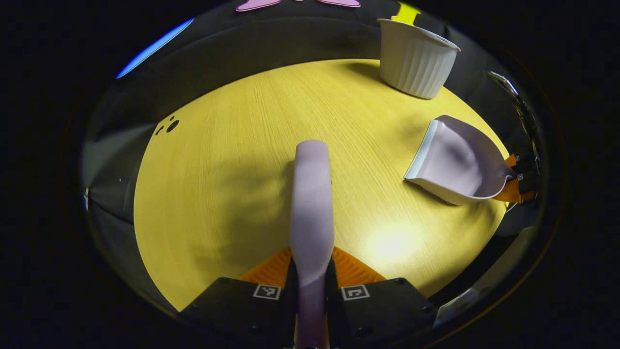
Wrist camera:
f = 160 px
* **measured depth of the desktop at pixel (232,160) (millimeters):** 228
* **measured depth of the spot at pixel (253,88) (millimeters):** 326
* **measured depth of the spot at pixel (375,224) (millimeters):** 168
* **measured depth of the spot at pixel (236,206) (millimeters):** 190
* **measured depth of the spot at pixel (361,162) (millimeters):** 211
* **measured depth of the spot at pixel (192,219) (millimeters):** 184
